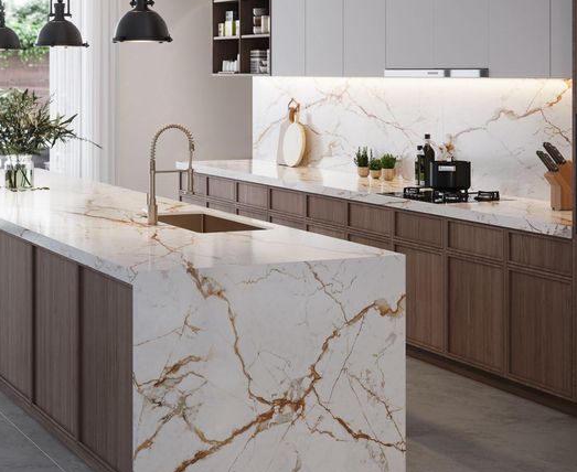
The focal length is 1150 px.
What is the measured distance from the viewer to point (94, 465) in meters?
4.43

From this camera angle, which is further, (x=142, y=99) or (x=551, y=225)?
(x=142, y=99)

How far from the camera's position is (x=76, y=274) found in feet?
14.8

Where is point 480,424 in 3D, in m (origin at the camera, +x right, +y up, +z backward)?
(0.86, -0.84, -5.19)

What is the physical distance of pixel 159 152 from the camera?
420 inches

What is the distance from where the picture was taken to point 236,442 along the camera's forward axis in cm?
417

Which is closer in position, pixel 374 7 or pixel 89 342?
pixel 89 342

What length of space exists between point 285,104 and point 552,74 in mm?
3148

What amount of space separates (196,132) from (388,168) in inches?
154

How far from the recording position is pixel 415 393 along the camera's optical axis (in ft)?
18.7

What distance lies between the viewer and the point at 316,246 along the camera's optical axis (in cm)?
455

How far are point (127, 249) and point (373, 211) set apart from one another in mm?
2437

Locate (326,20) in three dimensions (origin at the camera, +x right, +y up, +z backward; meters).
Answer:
(0.25, 1.42, -7.54)

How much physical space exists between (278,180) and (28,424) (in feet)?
9.56

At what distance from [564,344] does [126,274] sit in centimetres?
224

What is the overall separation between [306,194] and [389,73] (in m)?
0.92

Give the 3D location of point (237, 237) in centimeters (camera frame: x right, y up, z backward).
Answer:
(-21, -1, -476)

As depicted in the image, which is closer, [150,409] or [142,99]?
[150,409]

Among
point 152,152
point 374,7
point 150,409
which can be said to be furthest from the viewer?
point 374,7

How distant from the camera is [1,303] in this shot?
18.2 feet

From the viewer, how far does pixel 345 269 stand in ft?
14.1

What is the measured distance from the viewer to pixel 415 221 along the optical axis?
6.18 metres

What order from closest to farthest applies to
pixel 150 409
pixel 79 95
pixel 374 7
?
pixel 150 409 < pixel 374 7 < pixel 79 95
